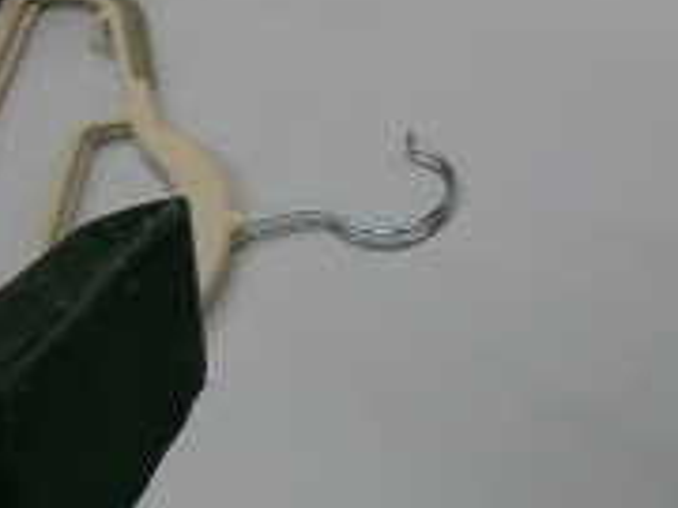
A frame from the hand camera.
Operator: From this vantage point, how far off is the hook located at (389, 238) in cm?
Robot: The depth is 29.1 centimetres.
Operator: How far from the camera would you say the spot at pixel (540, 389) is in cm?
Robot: Depth: 23.9 centimetres.
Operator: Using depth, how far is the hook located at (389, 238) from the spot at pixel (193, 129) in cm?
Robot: ~11.5 centimetres
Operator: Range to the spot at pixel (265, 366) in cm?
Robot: Depth: 26.8 centimetres.
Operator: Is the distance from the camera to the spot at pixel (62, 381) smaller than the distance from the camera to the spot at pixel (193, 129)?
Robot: Yes
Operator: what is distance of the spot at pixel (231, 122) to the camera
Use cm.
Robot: About 35.8 centimetres from the camera.
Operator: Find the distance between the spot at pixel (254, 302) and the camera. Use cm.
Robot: 28.7 centimetres from the camera.
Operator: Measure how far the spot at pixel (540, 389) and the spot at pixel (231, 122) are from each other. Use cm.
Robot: Estimated: 18.5 centimetres.
